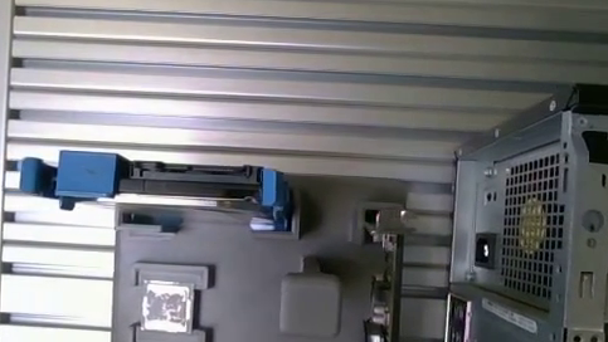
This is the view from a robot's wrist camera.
the square silver processor chip width: 1.4 inches.
the square silver processor chip camera range: 14.2 inches.
